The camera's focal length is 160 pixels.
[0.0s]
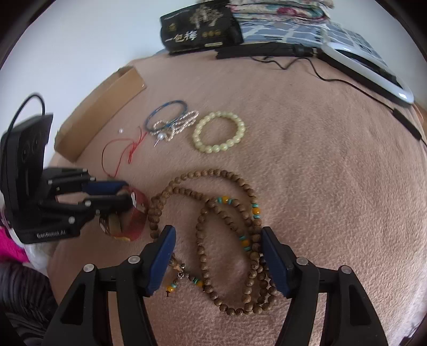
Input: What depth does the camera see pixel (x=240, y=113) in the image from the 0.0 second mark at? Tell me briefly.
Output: It's roughly 7.1 inches from the lens.
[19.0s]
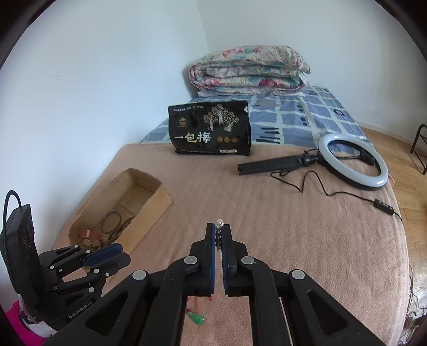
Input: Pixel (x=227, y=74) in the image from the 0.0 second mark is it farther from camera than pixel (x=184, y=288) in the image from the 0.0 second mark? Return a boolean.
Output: True
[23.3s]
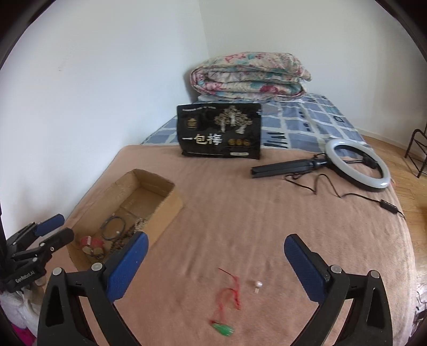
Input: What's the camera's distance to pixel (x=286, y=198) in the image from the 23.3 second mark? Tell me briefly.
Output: 12.9 inches.
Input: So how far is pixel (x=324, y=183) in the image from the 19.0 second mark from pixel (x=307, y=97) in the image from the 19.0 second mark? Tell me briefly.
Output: Roughly 31.0 inches in a straight line.
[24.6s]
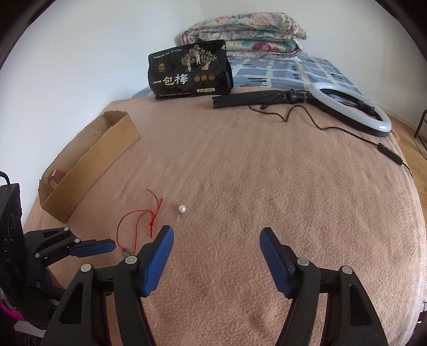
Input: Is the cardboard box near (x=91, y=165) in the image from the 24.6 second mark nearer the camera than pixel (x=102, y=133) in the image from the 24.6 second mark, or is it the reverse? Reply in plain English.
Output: Closer: the cardboard box near (x=91, y=165) in the image from the 24.6 second mark
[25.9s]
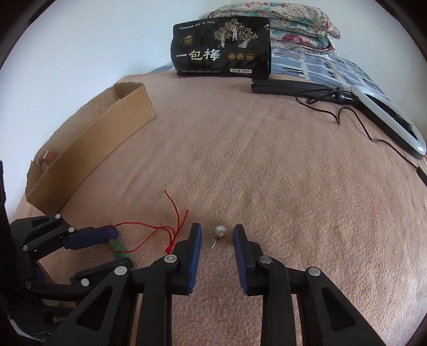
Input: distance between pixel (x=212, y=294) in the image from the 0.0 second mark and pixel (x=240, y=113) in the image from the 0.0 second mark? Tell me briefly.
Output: Roughly 7.3 inches in a straight line.
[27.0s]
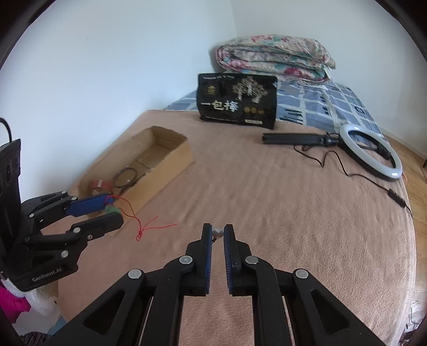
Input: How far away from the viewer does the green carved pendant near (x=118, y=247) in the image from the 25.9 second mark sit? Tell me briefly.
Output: That's 5.1 inches.
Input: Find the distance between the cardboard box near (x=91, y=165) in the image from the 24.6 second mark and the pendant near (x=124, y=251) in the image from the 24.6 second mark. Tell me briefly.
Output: Approximately 7.1 inches.
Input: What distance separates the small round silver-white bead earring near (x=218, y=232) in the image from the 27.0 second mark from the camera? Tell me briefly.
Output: 5.0 inches, roughly.
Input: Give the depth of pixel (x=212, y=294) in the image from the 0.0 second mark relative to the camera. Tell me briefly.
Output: Looks like 4.2 inches.
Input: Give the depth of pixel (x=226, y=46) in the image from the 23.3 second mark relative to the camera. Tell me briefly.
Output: 40.6 inches.
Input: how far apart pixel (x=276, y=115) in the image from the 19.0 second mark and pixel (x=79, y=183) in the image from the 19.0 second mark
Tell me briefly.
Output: About 33.4 inches.
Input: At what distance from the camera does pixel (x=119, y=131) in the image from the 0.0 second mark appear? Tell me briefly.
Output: Roughly 9.6 inches.
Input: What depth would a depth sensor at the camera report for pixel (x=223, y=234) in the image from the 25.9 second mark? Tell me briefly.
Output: It's about 4.9 inches away.
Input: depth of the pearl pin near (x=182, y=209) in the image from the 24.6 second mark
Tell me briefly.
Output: Looks like 7.4 inches.
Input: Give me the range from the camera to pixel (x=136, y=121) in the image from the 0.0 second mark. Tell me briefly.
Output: Estimated at 9.6 inches.
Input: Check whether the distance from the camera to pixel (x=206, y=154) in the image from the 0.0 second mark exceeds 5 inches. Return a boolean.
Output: True
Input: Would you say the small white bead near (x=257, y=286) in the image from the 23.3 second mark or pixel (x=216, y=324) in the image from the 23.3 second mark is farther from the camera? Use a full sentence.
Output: My answer is the small white bead near (x=257, y=286) in the image from the 23.3 second mark.
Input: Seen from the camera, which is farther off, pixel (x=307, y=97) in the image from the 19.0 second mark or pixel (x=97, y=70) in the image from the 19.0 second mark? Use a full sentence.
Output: I think pixel (x=307, y=97) in the image from the 19.0 second mark.
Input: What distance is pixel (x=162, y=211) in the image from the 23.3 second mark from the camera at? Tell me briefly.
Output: It's about 11.2 inches away.
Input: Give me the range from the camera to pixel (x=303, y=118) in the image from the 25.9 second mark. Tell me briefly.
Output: It's 7.9 inches away.
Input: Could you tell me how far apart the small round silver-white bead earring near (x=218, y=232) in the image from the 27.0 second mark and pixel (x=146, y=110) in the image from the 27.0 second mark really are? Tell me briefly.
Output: Approximately 27.1 inches.
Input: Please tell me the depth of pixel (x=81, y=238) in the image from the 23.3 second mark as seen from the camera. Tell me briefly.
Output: Around 10.8 inches.
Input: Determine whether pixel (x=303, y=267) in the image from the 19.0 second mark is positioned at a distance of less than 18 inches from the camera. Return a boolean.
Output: True
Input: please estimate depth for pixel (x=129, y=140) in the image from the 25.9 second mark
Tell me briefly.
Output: Looks like 8.8 inches.
